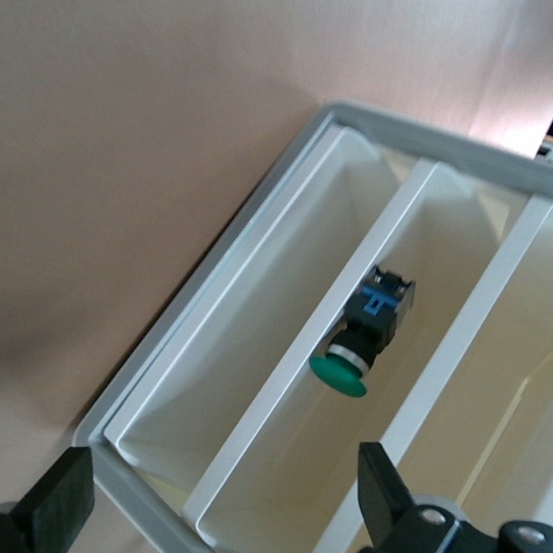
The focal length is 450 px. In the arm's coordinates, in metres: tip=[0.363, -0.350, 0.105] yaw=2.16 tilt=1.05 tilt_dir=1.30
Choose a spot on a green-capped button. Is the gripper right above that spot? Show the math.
Green-capped button: at (331, 369)
Where the gripper would land: (57, 304)
Error right in the picture: about 0.097 m
Error up in the picture: about -0.069 m
Picture right, in the arm's axes = (cos(yaw), sin(yaw)) = (cos(2.16), sin(2.16)) = (-0.556, 0.831)
Picture up, in the arm's axes = (-sin(yaw), cos(yaw)) = (-0.831, -0.556)
Move = error right * picture right + error up * picture up = 0.097 * (-0.556, 0.831) + (-0.069) * (-0.831, -0.556) = (0.003, 0.119) m
Goal = tip + move = (0.363, -0.350) + (0.003, 0.119) = (0.366, -0.231) m
Length of the move = sqrt(0.003^2 + 0.119^2) = 0.119 m
Lined up (within 0.02 m)? 0.119 >= 0.02, so no
